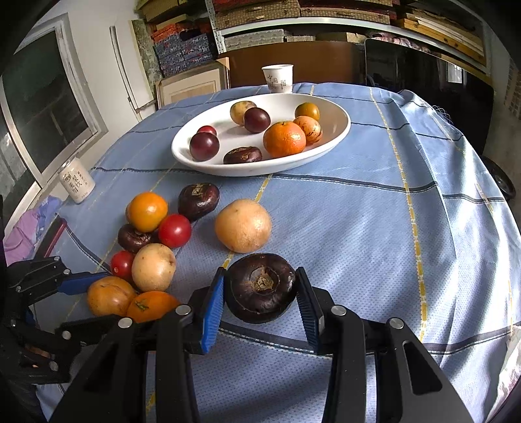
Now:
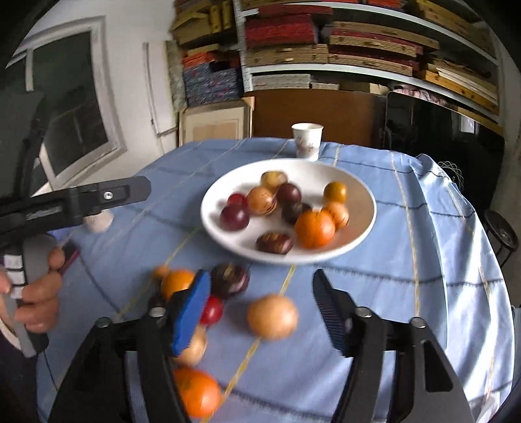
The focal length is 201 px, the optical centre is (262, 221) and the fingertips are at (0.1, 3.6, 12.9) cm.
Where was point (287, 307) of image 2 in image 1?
[256, 209]
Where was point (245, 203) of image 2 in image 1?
[214, 133]
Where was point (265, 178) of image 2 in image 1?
[233, 110]
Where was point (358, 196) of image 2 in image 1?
[331, 114]
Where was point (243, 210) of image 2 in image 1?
[212, 137]
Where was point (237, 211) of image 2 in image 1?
[204, 138]
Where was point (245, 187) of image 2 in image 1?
[216, 124]
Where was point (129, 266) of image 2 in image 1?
[108, 218]
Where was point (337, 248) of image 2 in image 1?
[310, 155]
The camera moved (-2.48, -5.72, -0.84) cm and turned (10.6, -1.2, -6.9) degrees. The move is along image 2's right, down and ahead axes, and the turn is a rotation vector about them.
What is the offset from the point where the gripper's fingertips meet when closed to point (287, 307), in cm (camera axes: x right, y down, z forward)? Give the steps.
In image 1: (256, 209)
Lens distortion: too large to triangulate
Estimated depth ≈ 16.5 cm
Right of the camera ≈ 2.2 cm
Down from the camera ≈ 7.6 cm
Offset = (right, down, depth) - fingertips = (2.2, 7.6, 16.5) - (0.1, 3.6, 12.9) = (2.1, 4.0, 3.6) cm
Between the fingers? no
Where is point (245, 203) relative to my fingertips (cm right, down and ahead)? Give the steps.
In image 1: (214, 133)
Lens distortion: too large to triangulate
Estimated depth ≈ 29.3 cm
Right of the camera = (x - centre x) * depth / focal length = (245 - 262) * 29.3 / 201 = -2.5 cm
Down from the camera = (y - centre y) * depth / focal length = (203 - 221) * 29.3 / 201 = -2.6 cm
Offset = (right, down, depth) - fingertips = (-2.5, -2.6, 29.3) - (0.1, 3.6, 12.9) = (-2.6, -6.2, 16.4) cm
Between the fingers? no
